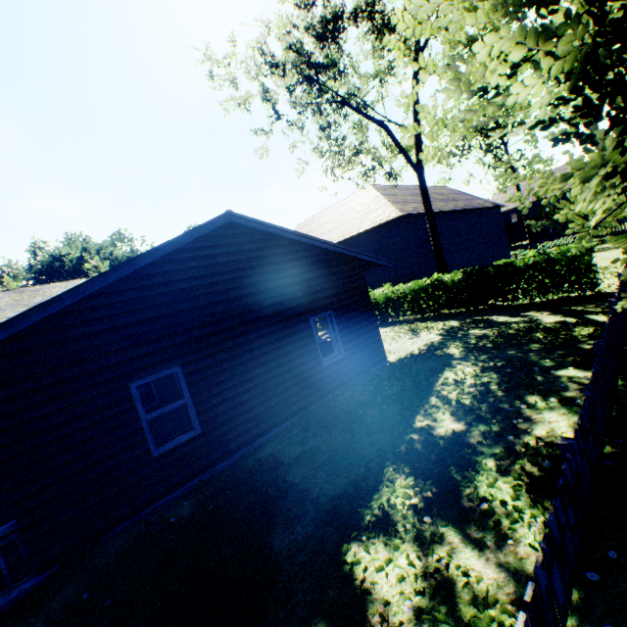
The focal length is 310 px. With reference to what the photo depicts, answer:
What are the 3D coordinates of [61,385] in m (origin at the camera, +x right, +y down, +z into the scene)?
(-4.53, 1.29, 5.62)

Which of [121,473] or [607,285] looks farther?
[607,285]

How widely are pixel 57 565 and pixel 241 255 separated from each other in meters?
6.98

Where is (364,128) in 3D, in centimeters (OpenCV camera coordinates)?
(323, -1160, 1969)

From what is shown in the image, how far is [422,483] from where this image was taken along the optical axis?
4.19 m

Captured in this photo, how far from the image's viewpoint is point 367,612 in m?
2.91

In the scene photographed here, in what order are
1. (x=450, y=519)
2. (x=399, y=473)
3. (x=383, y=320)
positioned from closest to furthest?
(x=450, y=519) → (x=399, y=473) → (x=383, y=320)

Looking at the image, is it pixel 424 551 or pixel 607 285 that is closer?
pixel 424 551

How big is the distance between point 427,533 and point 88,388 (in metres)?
6.07

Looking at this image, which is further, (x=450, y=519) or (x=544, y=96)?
(x=450, y=519)

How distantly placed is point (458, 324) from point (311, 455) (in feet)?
29.5

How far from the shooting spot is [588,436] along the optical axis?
341 centimetres

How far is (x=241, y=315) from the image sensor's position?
26.6 feet

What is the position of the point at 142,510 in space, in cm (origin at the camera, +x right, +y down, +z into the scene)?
(-337, 389, 618)

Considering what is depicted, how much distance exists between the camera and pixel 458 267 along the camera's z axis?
1009 inches

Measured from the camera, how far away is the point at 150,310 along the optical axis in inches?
265

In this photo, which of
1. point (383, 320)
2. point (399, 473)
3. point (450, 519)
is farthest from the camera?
point (383, 320)

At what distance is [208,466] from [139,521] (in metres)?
1.53

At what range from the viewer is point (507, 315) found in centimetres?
1156

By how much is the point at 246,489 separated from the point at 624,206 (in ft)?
18.9

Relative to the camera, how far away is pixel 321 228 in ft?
96.4

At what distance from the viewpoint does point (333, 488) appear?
4.70 m

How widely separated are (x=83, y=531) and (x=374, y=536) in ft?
17.5
